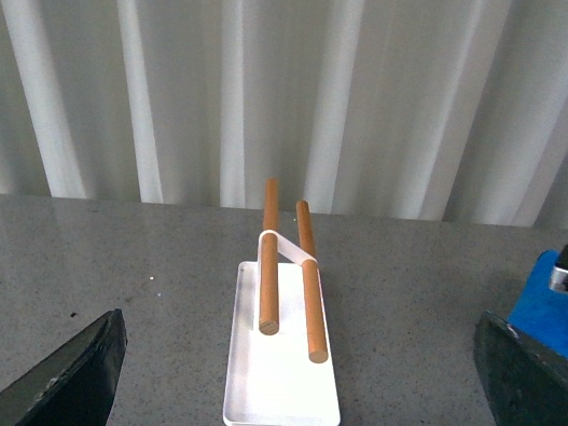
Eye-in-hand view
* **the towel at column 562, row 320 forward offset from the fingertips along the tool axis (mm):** 230
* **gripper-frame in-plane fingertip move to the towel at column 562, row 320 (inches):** right: 11 / down: 8
